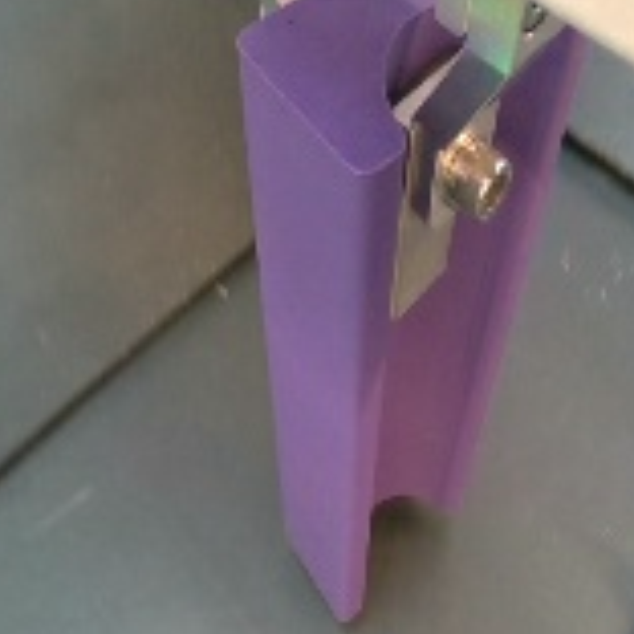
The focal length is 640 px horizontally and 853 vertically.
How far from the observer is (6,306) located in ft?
0.839

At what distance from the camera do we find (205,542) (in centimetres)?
24.4

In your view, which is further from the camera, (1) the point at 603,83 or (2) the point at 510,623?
(1) the point at 603,83

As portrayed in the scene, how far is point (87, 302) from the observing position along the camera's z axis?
271 mm

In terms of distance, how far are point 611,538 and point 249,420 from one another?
14.8 cm

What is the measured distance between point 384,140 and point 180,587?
167 mm

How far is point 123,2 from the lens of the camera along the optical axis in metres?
0.279

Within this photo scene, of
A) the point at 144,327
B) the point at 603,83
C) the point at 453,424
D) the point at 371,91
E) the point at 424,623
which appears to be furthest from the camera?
the point at 603,83

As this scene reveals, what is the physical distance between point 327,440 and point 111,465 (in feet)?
0.417

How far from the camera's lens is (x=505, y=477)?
0.253 metres

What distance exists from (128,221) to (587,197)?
0.743ft

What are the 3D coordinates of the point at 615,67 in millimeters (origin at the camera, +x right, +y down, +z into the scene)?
(152, -95, 326)

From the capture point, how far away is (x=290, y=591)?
0.234m

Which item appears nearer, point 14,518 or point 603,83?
point 14,518

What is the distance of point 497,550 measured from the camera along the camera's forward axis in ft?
0.781

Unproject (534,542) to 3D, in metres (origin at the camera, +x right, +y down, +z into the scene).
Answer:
(0.083, 0.065, 0.239)

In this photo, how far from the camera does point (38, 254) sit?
0.262 m

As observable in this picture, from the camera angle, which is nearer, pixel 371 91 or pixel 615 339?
pixel 371 91

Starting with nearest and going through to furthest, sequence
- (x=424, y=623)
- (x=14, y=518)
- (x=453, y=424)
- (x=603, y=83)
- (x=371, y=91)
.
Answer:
(x=371, y=91) < (x=453, y=424) < (x=424, y=623) < (x=14, y=518) < (x=603, y=83)

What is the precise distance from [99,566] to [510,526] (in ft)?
0.521

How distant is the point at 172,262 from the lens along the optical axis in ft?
0.950

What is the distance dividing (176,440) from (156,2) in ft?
0.476

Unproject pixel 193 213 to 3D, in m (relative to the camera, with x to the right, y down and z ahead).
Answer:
(-0.057, -0.035, 0.294)
